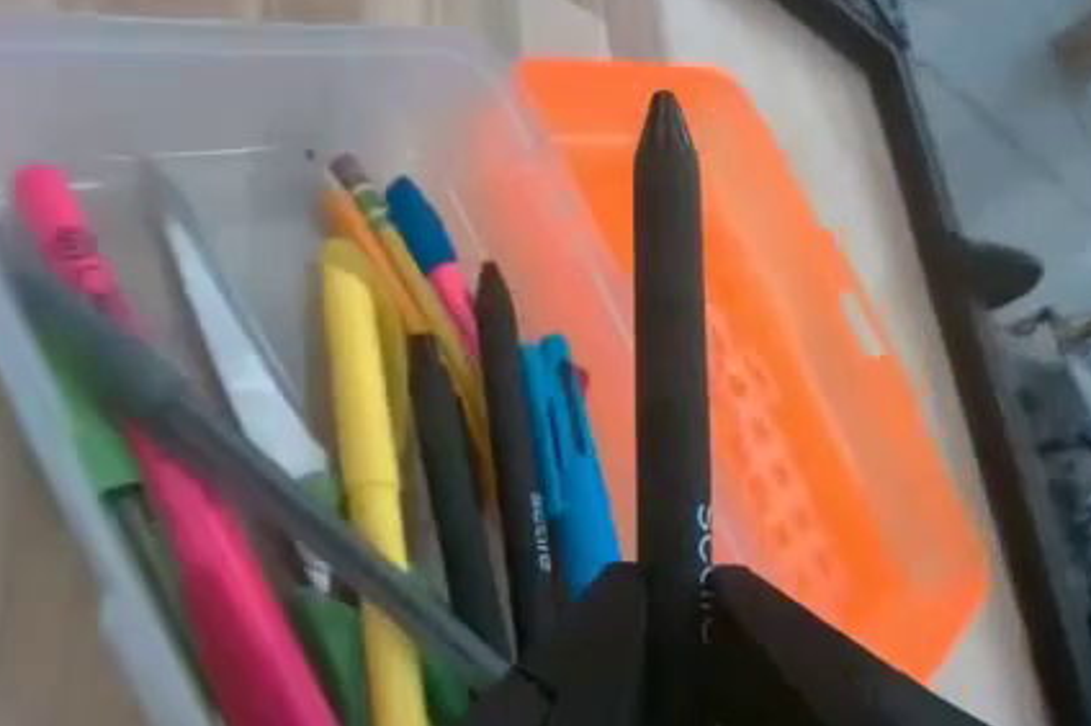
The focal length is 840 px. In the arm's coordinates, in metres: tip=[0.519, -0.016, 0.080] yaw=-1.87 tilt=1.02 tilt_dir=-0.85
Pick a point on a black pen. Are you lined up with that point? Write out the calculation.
Black pen: pixel (665, 397)
Where the gripper would land if lowered vertically: (408, 677)
Gap right in the image: about -0.012 m (measured parallel to the ground, though from here the point appears right of the landing spot)
Gap up in the image: about 0.019 m
Image right, in the arm's axes = (cos(yaw), sin(yaw)) = (cos(-1.87), sin(-1.87)) = (-0.295, -0.956)
Image up, in the arm's axes = (-sin(yaw), cos(yaw)) = (0.956, -0.295)
Move = gap right * image right + gap up * image up = -0.012 * (-0.295, -0.956) + 0.019 * (0.956, -0.295) = (0.022, 0.006) m
New position = tip + move = (0.519, -0.016) + (0.022, 0.006) = (0.541, -0.010) m
Distance to move = sqrt(0.022^2 + 0.006^2) = 0.023 m
Lined up (within 0.02 m)? 0.023 >= 0.02, so no
